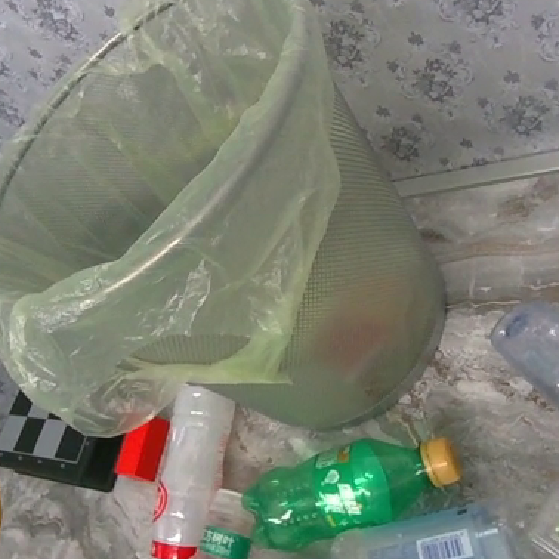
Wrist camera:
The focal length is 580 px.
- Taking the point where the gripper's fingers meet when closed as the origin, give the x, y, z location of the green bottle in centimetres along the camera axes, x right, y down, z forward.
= (5.6, 11.6, 29.9)
